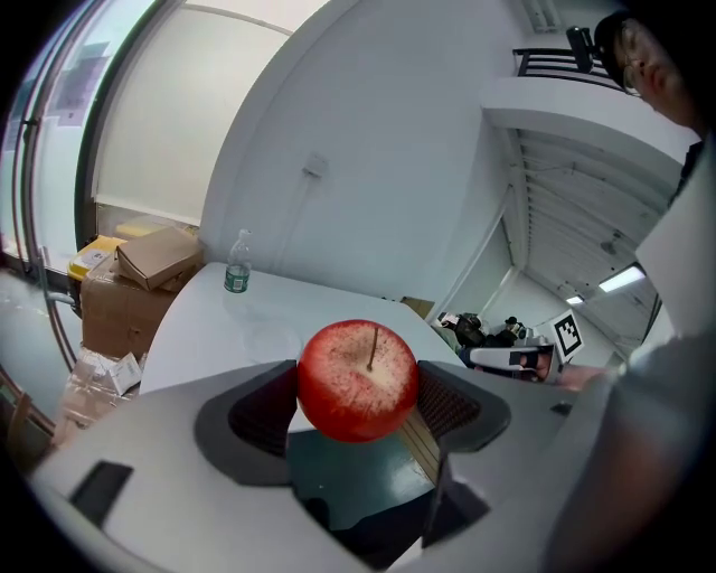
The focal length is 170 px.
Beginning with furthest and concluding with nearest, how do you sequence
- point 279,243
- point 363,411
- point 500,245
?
point 500,245 → point 279,243 → point 363,411

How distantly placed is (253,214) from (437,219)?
116.8 centimetres

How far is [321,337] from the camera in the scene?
9.2 cm

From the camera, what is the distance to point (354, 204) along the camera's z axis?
78.0 centimetres

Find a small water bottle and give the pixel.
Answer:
(237, 275)

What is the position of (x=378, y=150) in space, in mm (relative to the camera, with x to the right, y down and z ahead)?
(95, -646, 683)

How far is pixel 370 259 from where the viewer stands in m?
1.017

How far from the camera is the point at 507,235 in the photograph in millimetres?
2590

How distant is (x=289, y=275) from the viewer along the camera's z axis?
808 millimetres

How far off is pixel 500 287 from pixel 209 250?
575.4 cm

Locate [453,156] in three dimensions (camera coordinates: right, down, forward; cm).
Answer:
(64.7, -88.3, 89.9)

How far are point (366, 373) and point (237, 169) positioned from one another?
0.752 metres

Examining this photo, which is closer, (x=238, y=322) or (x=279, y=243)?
(x=238, y=322)

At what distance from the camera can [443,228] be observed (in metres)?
1.225

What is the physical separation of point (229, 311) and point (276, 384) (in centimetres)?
46.8

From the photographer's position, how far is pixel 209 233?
1.715 ft

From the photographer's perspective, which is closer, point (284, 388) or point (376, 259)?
point (284, 388)

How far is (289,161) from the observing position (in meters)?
0.548

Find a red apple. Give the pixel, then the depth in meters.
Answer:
[359, 381], 0.075 meters
